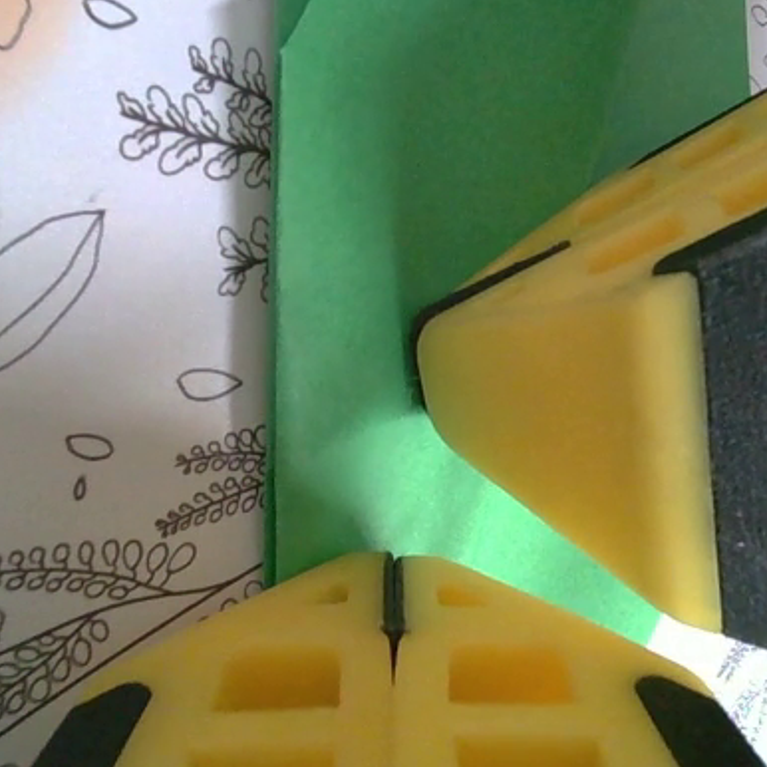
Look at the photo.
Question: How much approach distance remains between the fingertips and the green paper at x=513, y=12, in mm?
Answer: 38 millimeters forward.

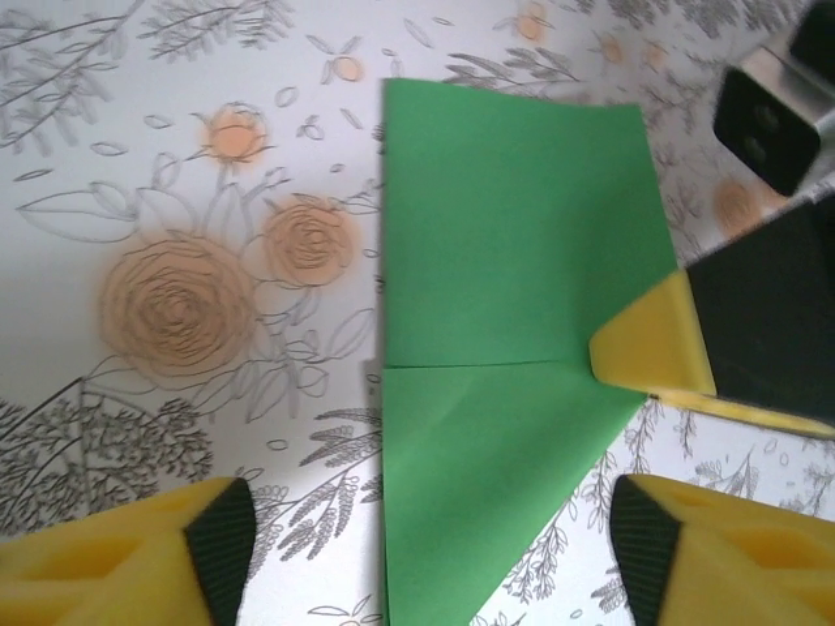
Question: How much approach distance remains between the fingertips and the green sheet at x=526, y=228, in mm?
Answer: 115 millimeters forward.

